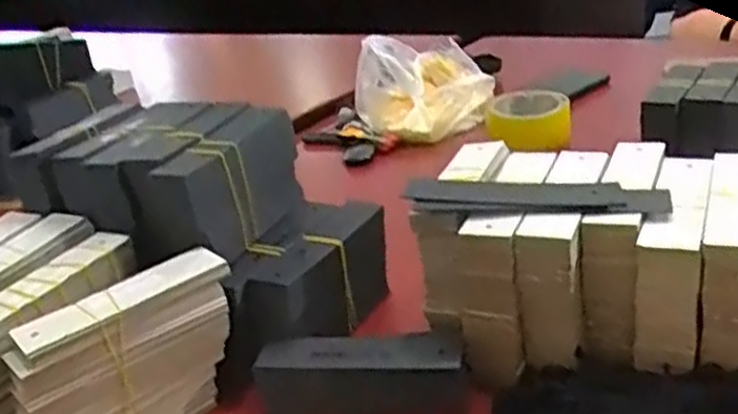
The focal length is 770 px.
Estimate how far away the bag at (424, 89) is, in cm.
95.6
